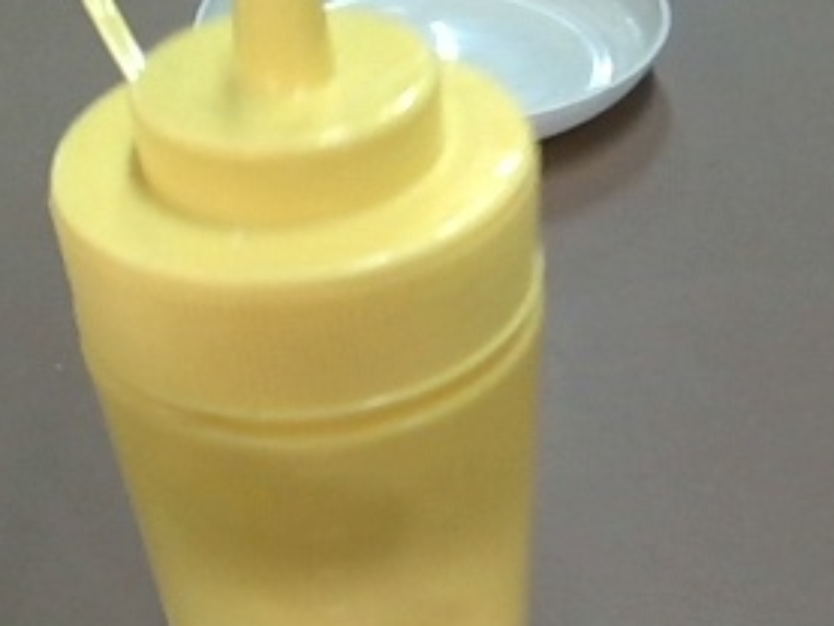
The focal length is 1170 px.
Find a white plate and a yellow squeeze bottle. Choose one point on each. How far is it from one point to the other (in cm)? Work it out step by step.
White plate: at (522, 1), depth: about 53.6 cm
Yellow squeeze bottle: at (296, 218), depth: about 12.7 cm
Difference across the image: about 17.3 cm
Depth difference = 53.6 - 12.7 = 40.9 cm
Distance = sqrt(difference across the image^2 + depth difference^2) = sqrt(17.3^2 + 40.9^2) = 44.4 cm
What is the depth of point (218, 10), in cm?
50.0
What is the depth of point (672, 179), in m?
0.44
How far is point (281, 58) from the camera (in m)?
0.13
